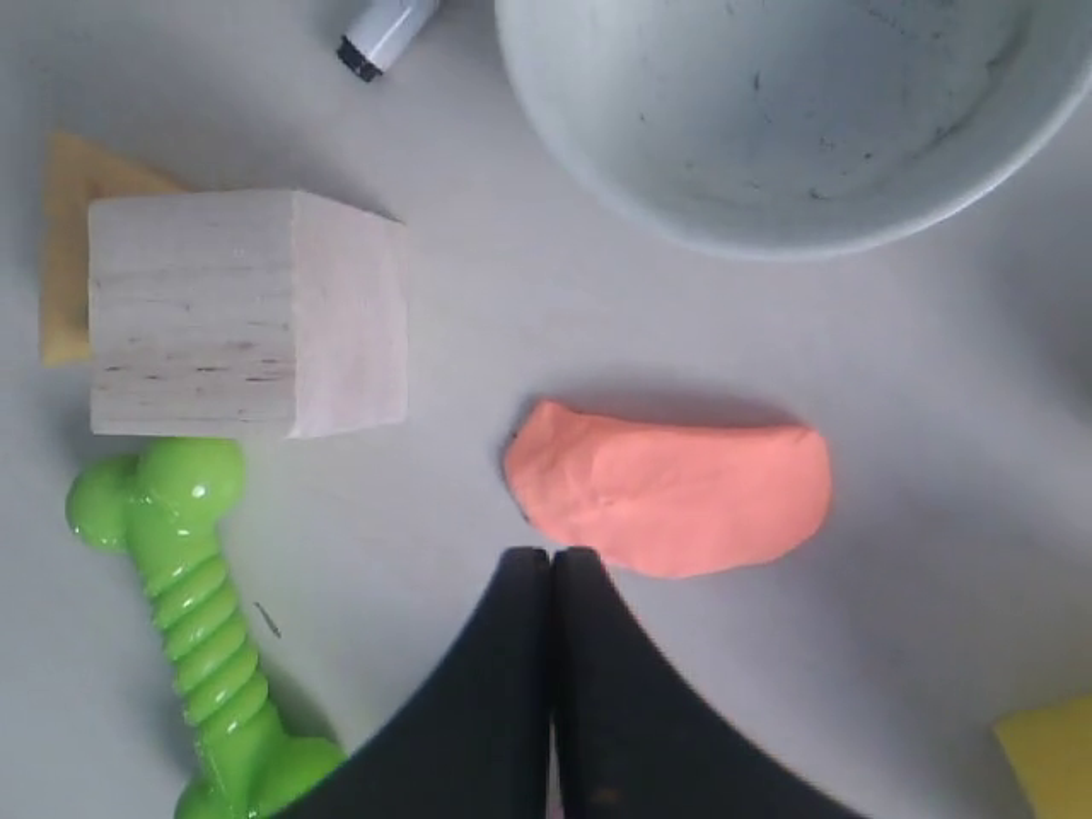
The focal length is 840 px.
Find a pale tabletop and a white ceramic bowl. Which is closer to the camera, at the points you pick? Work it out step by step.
Pale tabletop: at (459, 314), depth ≈ 25.6 cm
White ceramic bowl: at (751, 205), depth ≈ 20.9 cm
Depths: 20.9 < 25.6
Answer: white ceramic bowl
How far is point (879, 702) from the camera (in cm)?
22.6
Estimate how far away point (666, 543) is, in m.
0.234
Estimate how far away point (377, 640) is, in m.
0.268
